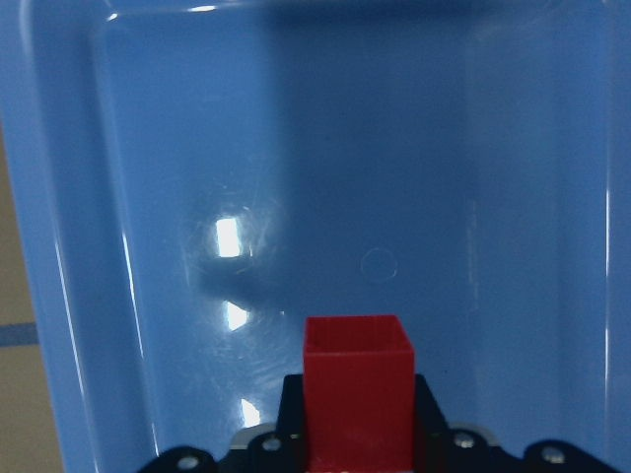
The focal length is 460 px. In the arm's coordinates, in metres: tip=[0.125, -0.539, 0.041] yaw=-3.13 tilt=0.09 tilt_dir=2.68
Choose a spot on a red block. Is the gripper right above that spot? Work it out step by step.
Red block: pixel (357, 390)
Where the gripper would land: (353, 401)
Error right in the picture ≈ -0.003 m
Error up in the picture ≈ 0.017 m
Picture right, in the arm's axes = (cos(yaw), sin(yaw)) = (cos(-3.13), sin(-3.13)) = (-1.000, -0.012)
Picture up, in the arm's axes = (-sin(yaw), cos(yaw)) = (0.012, -1.000)
Move = error right * picture right + error up * picture up = -0.003 * (-1.000, -0.012) + 0.017 * (0.012, -1.000) = (0.003, -0.017) m
Goal = tip + move = (0.125, -0.539) + (0.003, -0.017) = (0.128, -0.556) m
Length of the move = sqrt(0.003^2 + (-0.017)^2) = 0.017 m
Lined up (within 0.02 m)? 0.017 < 0.02, so yes
